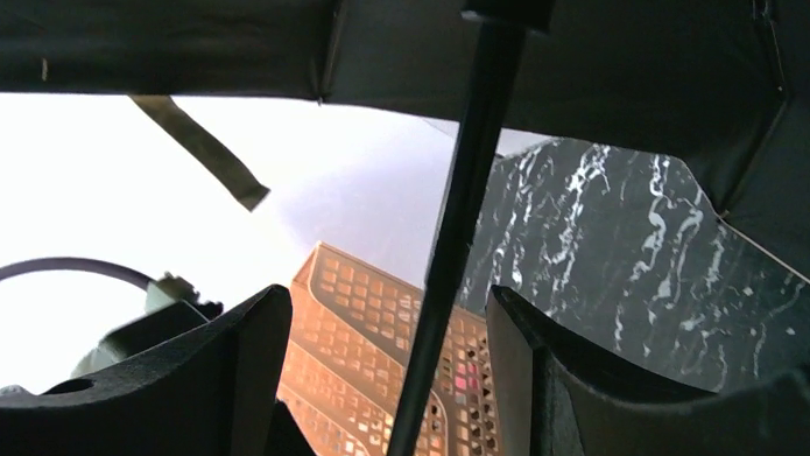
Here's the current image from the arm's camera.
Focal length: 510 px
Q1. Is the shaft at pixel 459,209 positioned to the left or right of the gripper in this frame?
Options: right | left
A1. right

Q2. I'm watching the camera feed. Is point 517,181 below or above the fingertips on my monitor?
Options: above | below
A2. above

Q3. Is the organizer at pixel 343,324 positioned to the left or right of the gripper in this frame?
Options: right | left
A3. left

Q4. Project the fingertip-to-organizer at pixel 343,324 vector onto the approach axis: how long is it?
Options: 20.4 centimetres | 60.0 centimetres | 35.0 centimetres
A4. 20.4 centimetres

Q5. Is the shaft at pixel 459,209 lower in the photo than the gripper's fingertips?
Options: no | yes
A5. no

